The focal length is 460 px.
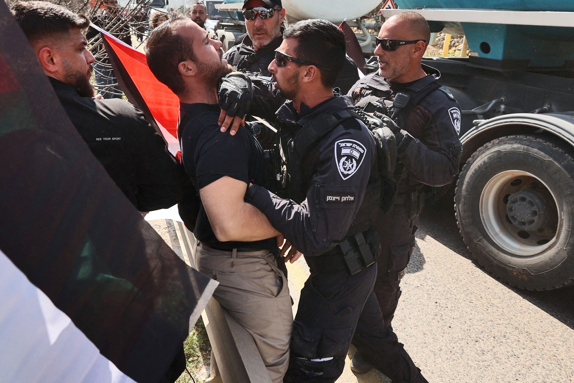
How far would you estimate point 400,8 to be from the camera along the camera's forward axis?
5044 millimetres

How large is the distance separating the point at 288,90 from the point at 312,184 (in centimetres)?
45

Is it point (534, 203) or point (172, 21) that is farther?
point (534, 203)

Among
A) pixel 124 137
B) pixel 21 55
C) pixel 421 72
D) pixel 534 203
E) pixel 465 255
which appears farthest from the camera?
pixel 465 255

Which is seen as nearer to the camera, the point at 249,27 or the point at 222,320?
the point at 222,320

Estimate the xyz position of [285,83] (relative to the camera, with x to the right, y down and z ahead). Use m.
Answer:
(-0.01, -0.45, 1.91)

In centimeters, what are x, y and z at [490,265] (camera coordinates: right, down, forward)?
(158, 58, 368)

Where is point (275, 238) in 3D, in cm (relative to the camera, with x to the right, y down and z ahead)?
(-5, 19, 193)

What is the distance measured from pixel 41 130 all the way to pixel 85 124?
71 centimetres

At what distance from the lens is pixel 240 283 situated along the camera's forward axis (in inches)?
71.7

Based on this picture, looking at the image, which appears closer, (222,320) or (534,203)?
(222,320)

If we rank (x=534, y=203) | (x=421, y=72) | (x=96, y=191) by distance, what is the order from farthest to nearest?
1. (x=534, y=203)
2. (x=421, y=72)
3. (x=96, y=191)

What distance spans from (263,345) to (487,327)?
1.98 meters

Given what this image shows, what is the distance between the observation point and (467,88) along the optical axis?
182 inches

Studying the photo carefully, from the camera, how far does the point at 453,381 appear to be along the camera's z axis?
2.71 m

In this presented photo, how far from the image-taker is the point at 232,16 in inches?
468

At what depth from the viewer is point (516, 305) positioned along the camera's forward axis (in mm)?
3409

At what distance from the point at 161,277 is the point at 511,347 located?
8.71 feet

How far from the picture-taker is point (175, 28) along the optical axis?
1.72 meters

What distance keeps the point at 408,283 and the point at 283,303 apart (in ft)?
6.70

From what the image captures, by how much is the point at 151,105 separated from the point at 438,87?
1.80 meters

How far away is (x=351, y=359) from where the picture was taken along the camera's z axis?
284 centimetres

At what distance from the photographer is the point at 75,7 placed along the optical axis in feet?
12.6
